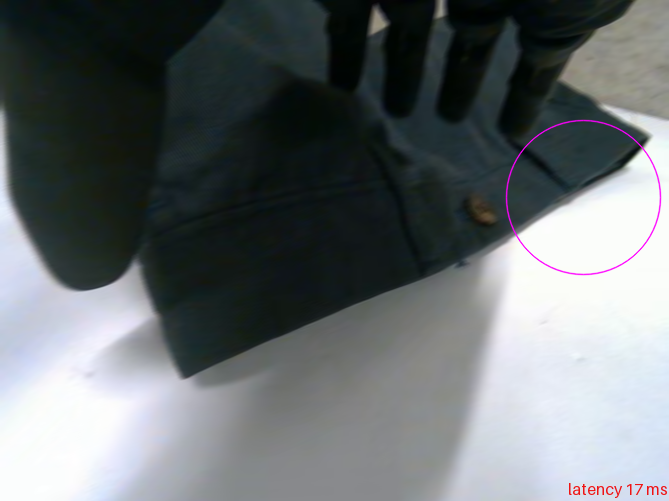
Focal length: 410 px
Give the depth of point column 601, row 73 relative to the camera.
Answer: 60.2 centimeters
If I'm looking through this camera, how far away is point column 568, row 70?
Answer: 62.0 centimeters
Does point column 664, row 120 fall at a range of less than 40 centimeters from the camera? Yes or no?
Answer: No
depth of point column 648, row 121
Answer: 57.2 centimeters
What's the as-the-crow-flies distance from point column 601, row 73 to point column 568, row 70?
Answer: 4.3 centimeters
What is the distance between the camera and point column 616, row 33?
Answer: 57.6 centimeters
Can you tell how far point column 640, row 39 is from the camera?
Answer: 56.5 centimeters
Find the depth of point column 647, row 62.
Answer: 57.1 centimeters
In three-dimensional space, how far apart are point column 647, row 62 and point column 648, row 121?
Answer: 8.1 centimeters
